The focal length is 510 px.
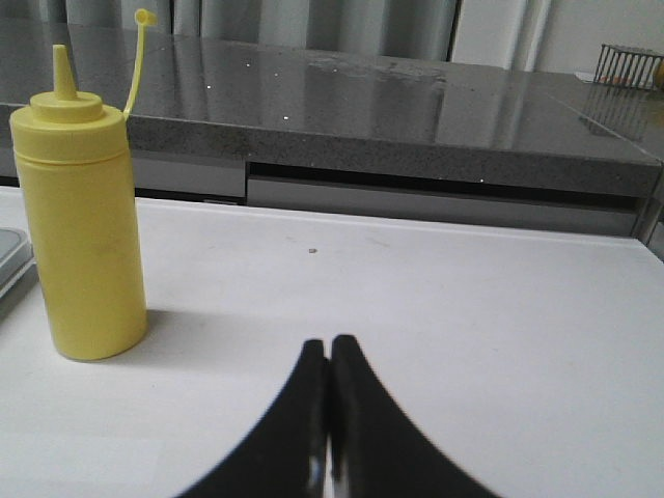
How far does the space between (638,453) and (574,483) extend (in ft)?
0.188

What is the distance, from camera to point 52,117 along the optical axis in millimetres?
284

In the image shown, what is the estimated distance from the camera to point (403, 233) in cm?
56.3

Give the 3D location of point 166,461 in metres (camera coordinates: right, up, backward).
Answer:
(-0.090, -0.125, -0.287)

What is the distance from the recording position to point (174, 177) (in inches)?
23.01

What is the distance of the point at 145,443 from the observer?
296 mm

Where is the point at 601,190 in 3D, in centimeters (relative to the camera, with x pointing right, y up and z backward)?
(29.9, 5.1, -56.6)

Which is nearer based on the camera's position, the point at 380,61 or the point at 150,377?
the point at 150,377

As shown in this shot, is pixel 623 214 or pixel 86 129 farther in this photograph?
pixel 623 214

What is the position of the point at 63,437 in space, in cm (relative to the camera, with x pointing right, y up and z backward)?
(-15.1, -11.4, -29.4)

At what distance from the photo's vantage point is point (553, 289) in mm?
487

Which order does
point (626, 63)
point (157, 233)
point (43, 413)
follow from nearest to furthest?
point (43, 413)
point (157, 233)
point (626, 63)

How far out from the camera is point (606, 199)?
0.599 m

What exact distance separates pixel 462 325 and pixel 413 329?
43mm

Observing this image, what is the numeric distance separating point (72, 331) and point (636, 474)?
36.1 centimetres

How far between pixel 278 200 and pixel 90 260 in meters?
0.299

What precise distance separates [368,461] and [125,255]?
29.5 centimetres

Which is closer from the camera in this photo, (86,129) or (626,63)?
(86,129)

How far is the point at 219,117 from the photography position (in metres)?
0.561

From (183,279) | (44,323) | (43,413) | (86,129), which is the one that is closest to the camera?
(86,129)

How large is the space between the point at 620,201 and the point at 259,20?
823 mm

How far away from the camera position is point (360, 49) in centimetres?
111.4

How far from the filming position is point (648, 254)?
0.572 metres
